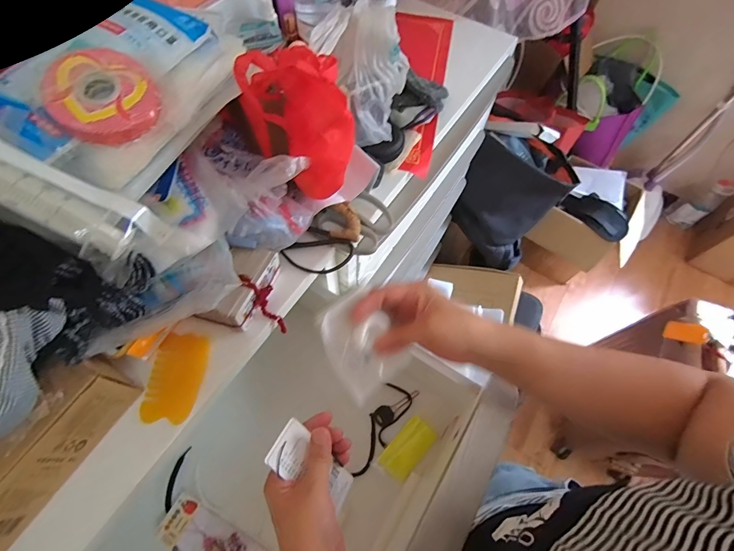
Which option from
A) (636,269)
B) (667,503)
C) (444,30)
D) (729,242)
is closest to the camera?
(667,503)

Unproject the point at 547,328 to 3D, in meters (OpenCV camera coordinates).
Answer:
(0.735, 0.217, 1.473)

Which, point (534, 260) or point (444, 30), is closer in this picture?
point (444, 30)

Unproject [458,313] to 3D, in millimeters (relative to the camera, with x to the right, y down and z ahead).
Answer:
(88, 36, 345)

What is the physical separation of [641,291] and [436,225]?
1.18 m

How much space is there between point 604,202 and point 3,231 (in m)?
1.53

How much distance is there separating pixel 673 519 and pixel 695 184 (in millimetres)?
1915

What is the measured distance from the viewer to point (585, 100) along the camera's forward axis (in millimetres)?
1291

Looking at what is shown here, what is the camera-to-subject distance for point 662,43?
145.5 cm

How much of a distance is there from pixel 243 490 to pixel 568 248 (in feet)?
4.11

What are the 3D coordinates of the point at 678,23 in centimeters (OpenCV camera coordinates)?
(116.6, -94.5, 135.6)

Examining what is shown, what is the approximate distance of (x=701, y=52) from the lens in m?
1.35

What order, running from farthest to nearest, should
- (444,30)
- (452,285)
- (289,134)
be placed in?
1. (452,285)
2. (444,30)
3. (289,134)

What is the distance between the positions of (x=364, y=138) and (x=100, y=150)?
30.4 cm

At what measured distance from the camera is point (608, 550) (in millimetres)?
217

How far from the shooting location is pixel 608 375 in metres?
0.34

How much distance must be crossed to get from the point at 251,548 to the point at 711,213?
2.05 meters

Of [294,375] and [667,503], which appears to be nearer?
[667,503]

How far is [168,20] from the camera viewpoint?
0.33 m

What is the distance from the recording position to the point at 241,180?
373 millimetres

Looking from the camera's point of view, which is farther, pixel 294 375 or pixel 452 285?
pixel 452 285

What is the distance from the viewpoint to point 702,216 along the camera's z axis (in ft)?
5.18

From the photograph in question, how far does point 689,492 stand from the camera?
8.83 inches
